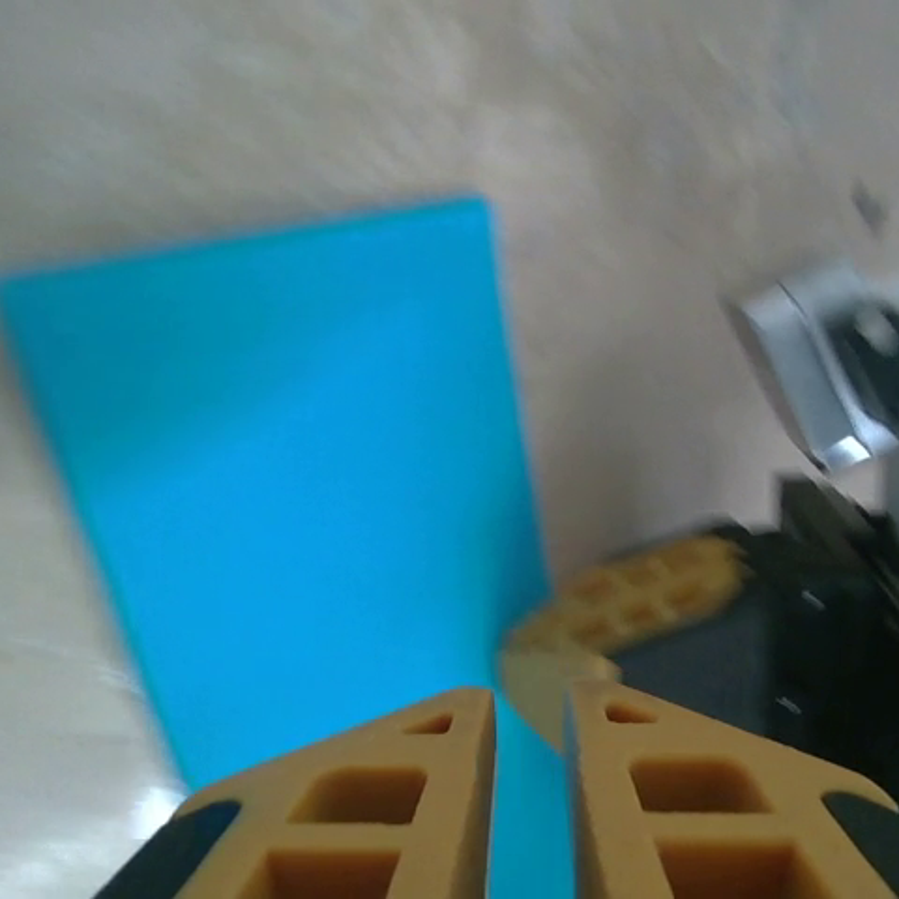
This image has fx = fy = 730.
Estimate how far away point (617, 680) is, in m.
0.16
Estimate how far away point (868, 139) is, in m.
0.29
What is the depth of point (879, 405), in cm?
14.4
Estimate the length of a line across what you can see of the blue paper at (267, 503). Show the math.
True size: about 9.7 cm
Edges: (86, 535), (525, 459)
Apparent size = sqrt((525 - 86)^2 + (535 - 459)^2) = 446 px
